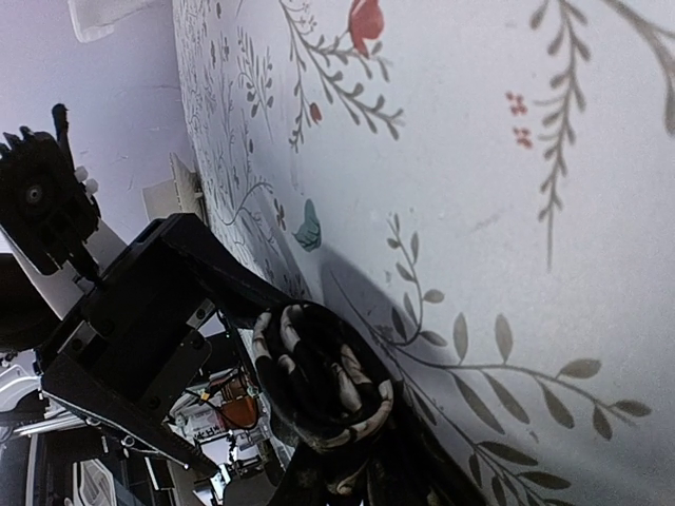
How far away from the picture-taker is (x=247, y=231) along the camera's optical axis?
0.213 metres

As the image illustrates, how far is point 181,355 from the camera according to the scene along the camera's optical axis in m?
0.165

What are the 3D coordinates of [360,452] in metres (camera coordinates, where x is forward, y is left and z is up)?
(0.072, -0.005, -0.045)

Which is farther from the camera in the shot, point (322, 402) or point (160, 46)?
point (160, 46)

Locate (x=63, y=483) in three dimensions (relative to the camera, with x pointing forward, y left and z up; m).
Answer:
(2.268, 2.683, -2.271)

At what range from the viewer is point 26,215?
0.096 metres

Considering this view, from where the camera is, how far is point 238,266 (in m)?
0.139

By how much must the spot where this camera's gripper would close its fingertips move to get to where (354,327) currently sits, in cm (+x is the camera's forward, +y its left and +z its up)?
(0.2, -0.3, 3.2)

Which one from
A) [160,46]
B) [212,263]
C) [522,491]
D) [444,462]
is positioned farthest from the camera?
[160,46]

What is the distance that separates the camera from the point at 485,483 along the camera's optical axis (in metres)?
0.056

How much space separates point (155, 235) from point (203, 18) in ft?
0.506

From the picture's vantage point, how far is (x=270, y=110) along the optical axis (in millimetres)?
112

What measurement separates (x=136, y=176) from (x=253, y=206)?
1.779ft

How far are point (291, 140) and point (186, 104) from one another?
0.437 m

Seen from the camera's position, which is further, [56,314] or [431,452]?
[56,314]

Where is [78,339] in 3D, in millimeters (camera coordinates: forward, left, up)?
(130, 118, -41)

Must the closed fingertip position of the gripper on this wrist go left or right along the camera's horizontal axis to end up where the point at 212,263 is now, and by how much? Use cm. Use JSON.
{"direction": "left", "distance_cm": 5.3}

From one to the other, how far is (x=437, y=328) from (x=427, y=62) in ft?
0.142

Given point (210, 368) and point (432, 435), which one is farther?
point (210, 368)

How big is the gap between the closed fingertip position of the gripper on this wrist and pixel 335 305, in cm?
3.8

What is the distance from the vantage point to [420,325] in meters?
0.065

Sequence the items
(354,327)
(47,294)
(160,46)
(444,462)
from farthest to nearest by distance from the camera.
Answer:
(160,46) → (47,294) → (354,327) → (444,462)

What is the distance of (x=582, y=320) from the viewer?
0.033 meters

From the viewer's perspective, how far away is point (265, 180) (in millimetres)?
141

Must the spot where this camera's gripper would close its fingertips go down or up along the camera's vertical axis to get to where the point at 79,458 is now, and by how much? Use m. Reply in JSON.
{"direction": "down", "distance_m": 0.547}

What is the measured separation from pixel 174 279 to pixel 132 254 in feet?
0.081

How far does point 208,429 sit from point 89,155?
0.686m
